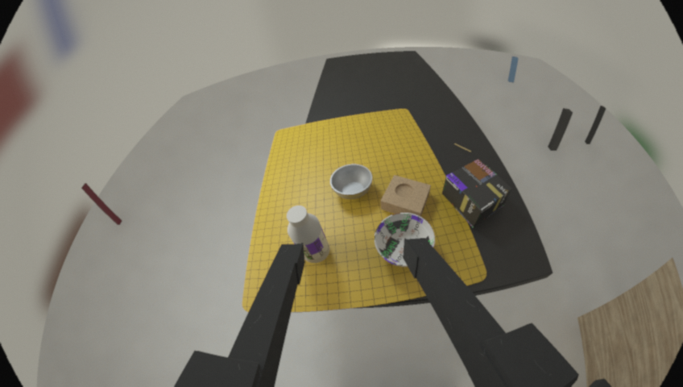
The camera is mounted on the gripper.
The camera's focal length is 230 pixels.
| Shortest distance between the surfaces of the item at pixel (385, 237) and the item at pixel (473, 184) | 88 millimetres |
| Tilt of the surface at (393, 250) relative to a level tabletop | 0 deg |
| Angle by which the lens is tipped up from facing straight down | 42 deg |
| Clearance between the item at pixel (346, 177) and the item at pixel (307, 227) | 84 millimetres |
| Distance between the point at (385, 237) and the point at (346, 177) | 169 millimetres |
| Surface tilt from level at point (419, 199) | 0 deg |
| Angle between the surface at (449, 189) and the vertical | 0 deg |
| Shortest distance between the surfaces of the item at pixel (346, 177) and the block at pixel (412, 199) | 32 millimetres |
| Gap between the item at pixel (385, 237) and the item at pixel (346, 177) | 77 millimetres |
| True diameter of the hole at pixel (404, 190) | 36 millimetres |
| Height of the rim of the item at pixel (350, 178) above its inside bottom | 34 millimetres |
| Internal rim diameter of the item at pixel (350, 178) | 80 millimetres |
